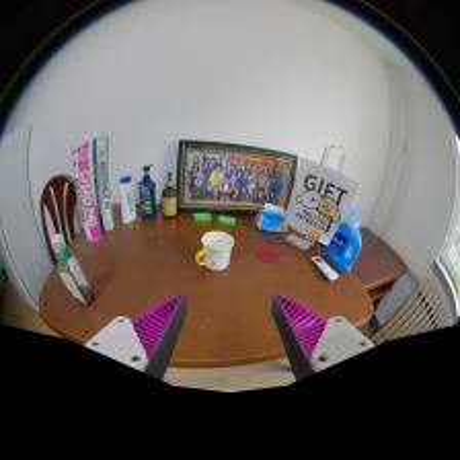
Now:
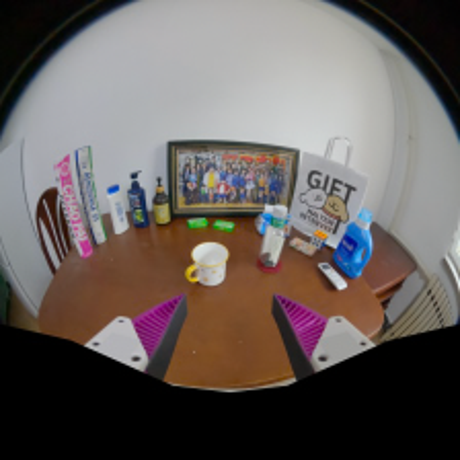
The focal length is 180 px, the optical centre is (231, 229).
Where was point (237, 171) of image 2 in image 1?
[240, 172]
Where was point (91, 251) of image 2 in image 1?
[99, 237]
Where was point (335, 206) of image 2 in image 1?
[328, 207]
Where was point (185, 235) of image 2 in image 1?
[190, 227]
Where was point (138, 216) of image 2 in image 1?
[147, 208]
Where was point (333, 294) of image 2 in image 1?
[325, 284]
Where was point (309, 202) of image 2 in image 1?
[304, 203]
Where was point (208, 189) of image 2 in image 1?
[213, 187]
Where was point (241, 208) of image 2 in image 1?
[242, 206]
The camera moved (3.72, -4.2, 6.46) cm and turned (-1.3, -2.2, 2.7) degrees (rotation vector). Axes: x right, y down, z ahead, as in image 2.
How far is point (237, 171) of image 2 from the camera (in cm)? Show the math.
Same point in image 1: (240, 172)
Lens distortion: small
Without the rotation = (240, 172) rotated by (1.3, 2.2, -2.7) degrees = (244, 167)
Disparity in x = 244 - 237 = 7 px, too small to triangulate
Depth ≈ 76.3 cm
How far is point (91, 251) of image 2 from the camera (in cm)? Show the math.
Same point in image 1: (99, 237)
Lens distortion: too large to triangulate
Depth ≈ 52.0 cm
